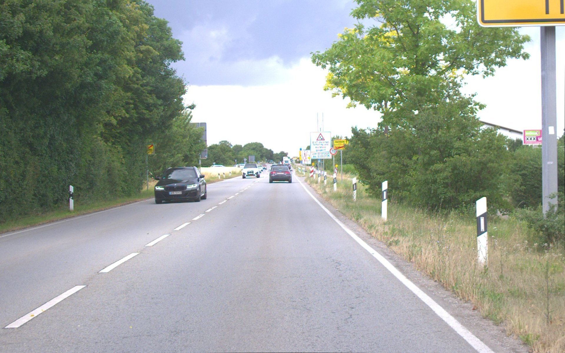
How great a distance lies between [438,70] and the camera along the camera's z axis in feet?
90.4

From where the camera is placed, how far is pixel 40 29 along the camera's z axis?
26140 mm

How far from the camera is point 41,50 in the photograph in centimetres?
2686

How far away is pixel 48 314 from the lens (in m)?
10.2

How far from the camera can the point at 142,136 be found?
4893 cm

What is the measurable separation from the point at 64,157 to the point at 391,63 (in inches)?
556

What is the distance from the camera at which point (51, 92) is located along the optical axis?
98.7ft

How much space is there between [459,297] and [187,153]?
215 feet

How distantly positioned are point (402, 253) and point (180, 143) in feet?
177

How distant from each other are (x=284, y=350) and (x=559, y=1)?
11.3 m

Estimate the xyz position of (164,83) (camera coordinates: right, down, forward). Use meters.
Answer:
(-5.71, -4.37, 49.51)

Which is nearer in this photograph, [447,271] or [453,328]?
[453,328]

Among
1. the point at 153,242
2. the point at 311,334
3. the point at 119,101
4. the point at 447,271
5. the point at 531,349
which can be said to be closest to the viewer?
the point at 531,349

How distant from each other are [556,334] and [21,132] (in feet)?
71.7

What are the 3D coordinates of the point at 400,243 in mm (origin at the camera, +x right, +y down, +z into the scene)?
(2106, 1222, 17700)

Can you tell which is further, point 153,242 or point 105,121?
point 105,121

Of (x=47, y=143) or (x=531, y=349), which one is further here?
(x=47, y=143)

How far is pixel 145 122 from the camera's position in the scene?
162 ft

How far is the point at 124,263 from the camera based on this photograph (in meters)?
15.1

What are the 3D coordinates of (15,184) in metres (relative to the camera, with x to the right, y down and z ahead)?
(-7.74, 0.32, 29.43)

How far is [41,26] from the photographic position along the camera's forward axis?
2666 centimetres

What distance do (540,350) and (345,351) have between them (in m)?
1.53

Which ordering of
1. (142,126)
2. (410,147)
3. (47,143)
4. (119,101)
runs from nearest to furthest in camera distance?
(410,147) → (47,143) → (119,101) → (142,126)
